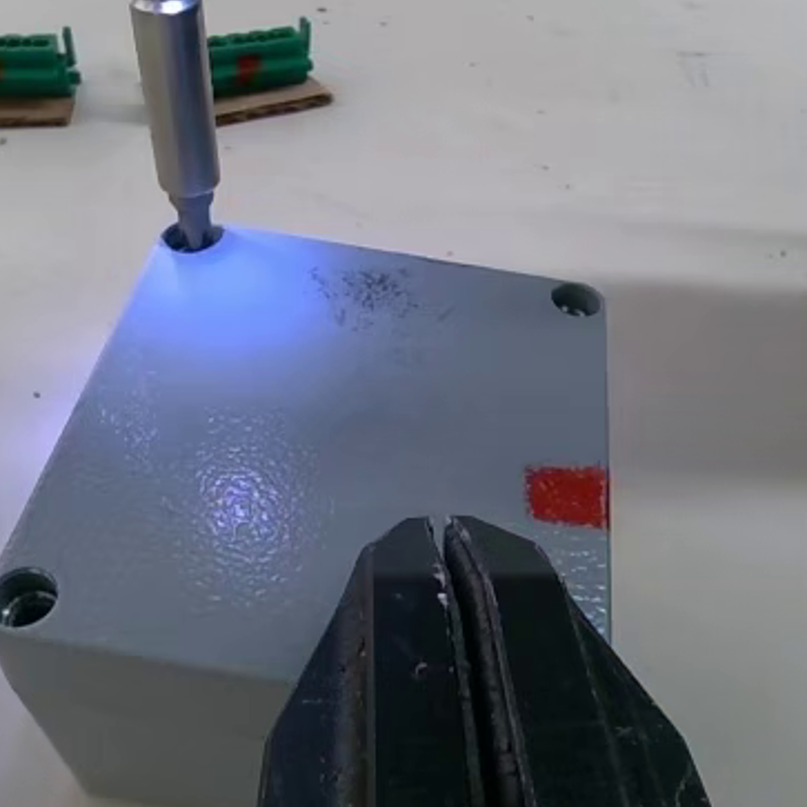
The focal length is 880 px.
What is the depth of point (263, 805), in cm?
6.2
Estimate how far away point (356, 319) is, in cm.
12.9
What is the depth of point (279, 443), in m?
0.114
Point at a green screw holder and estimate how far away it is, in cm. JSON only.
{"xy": [254, 61], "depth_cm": 24.5}
